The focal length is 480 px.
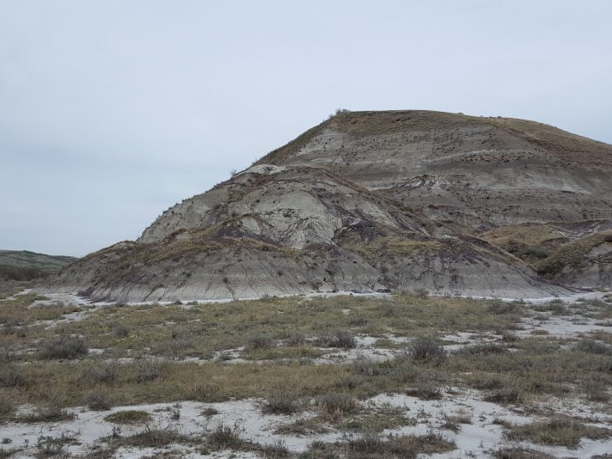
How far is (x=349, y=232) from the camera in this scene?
43152 mm

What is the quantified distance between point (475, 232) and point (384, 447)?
5742 cm

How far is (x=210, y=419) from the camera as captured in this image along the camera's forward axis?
8605 mm

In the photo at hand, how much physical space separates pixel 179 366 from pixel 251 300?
1644 cm

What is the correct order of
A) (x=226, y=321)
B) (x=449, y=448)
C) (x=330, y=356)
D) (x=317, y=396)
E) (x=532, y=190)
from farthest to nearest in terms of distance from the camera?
(x=532, y=190), (x=226, y=321), (x=330, y=356), (x=317, y=396), (x=449, y=448)

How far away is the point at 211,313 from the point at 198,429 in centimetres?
1591

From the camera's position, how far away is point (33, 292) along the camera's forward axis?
140 feet

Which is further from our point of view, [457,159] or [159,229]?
[457,159]

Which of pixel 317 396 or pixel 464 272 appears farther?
pixel 464 272

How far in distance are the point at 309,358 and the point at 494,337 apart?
7983 mm

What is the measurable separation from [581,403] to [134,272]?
30.2 meters

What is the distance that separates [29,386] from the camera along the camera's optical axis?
1065 centimetres

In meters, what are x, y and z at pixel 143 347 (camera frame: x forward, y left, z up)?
(15.45, 5.25, -3.83)

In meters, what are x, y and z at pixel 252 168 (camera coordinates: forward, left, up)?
(66.39, 7.45, 8.49)

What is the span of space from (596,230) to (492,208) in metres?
13.1

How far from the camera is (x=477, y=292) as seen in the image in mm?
33961

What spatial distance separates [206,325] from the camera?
20.0 metres

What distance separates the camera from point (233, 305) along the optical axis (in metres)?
26.2

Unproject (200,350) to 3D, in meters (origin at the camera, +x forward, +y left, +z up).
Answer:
(14.78, 3.26, -3.73)

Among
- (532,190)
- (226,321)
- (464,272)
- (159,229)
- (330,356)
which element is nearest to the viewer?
(330,356)

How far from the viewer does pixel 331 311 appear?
2440 centimetres

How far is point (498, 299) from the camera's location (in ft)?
98.2

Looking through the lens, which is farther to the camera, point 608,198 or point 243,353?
point 608,198
